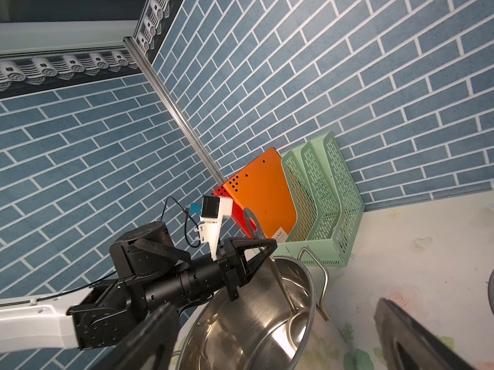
[request] Estimate the straight-line distance from the gripper tips to the steel pot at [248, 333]. Give it in mm. A rough figure will do. Number only.
[reply] 423
